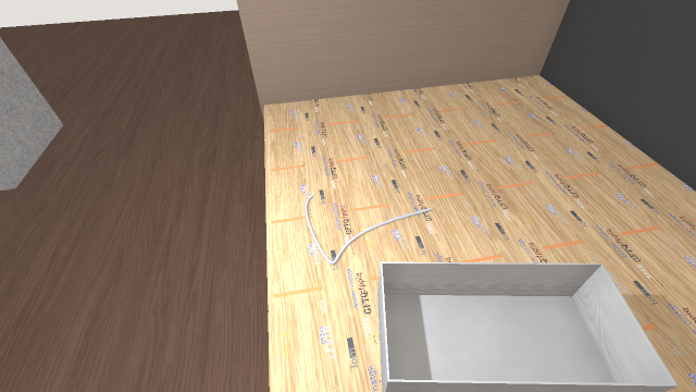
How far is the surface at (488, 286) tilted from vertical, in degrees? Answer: 0 degrees
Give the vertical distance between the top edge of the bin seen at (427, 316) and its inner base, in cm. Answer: 8.9cm
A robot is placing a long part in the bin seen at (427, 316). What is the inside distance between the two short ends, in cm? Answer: 30.4cm
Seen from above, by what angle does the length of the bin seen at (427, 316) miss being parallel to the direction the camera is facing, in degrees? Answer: 88 degrees
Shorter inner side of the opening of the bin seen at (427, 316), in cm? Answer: 14.9cm
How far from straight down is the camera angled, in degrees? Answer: 45 degrees
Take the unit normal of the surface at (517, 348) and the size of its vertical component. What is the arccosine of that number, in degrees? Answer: 0 degrees
